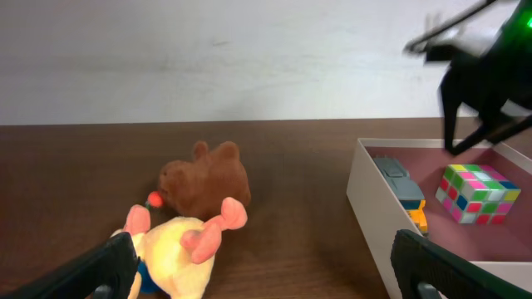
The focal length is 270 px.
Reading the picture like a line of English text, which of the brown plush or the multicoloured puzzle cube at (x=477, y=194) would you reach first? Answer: the brown plush
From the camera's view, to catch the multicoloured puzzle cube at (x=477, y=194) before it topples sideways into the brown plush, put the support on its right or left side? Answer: left
